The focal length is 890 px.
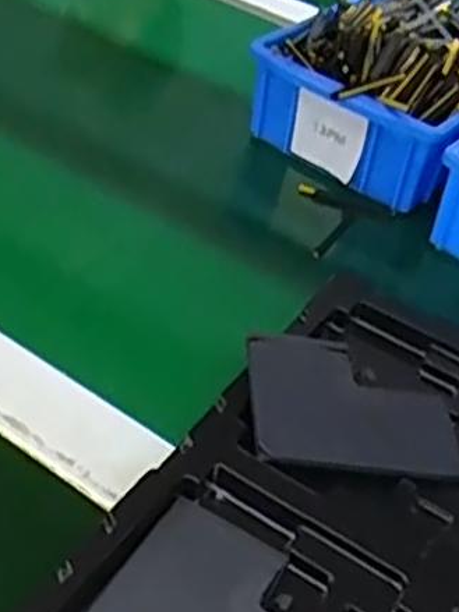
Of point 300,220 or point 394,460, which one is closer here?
point 394,460

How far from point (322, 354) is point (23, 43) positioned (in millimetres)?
1226

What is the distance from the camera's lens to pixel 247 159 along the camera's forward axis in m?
0.623

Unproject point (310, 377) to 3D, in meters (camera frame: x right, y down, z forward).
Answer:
(0.036, 0.032, 0.402)

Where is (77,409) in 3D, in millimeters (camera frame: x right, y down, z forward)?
(-67, 45, 391)

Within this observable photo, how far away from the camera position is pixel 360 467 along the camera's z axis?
374 mm

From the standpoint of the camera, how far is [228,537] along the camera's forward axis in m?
0.340

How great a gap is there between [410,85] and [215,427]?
0.892 ft

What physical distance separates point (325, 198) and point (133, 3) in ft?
2.976

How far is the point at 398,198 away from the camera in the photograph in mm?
549

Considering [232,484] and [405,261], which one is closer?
[232,484]

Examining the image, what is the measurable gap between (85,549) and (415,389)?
0.172m

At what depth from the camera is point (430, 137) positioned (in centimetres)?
51.7

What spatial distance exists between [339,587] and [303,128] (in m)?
0.323

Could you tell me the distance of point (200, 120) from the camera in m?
1.609

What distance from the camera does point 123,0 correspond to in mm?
1340

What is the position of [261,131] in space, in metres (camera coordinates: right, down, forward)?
(0.021, -0.117, 0.596)

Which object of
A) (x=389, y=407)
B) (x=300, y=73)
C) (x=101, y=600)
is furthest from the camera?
(x=300, y=73)

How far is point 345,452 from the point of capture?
0.376m

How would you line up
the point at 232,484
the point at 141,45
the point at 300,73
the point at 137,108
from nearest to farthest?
the point at 232,484, the point at 300,73, the point at 141,45, the point at 137,108

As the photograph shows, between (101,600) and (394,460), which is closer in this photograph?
(101,600)

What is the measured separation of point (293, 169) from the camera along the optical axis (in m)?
0.585

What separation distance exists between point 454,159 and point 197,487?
24.4 cm
